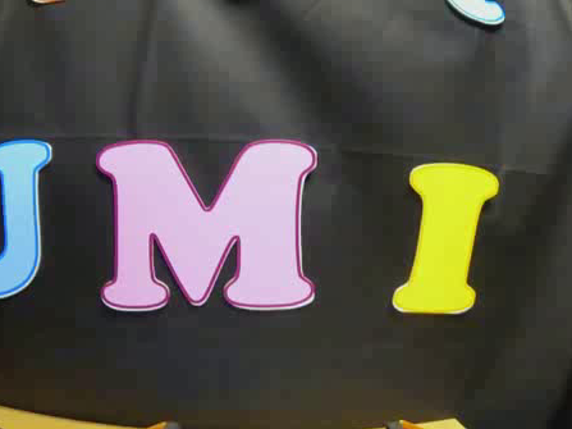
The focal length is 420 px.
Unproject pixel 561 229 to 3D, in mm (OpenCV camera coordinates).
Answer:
(553, 23, 692)

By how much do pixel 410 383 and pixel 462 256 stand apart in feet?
0.98

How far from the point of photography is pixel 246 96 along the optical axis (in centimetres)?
66.4

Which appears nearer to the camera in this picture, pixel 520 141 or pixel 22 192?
pixel 22 192

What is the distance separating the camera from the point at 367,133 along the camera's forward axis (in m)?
0.68

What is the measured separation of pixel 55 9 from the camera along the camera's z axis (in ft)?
2.08

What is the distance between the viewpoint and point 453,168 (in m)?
0.68

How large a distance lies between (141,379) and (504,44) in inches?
41.88

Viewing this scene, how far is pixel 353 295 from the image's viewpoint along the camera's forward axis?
677 millimetres

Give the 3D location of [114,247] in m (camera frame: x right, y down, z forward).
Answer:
(-0.287, 0.060, 0.642)

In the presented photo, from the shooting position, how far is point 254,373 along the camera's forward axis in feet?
2.25

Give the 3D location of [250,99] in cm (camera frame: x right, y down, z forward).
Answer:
(-5.9, -22.1, 66.4)

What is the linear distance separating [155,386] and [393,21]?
2.991 ft

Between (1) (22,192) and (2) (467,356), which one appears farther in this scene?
(2) (467,356)

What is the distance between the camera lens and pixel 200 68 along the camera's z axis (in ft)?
2.16

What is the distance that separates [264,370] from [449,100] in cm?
65.7

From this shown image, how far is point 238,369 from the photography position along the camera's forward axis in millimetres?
683

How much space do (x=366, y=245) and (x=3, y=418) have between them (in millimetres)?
901

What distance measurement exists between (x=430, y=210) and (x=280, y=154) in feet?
0.91

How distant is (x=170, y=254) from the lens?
2.111ft

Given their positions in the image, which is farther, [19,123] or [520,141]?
[520,141]
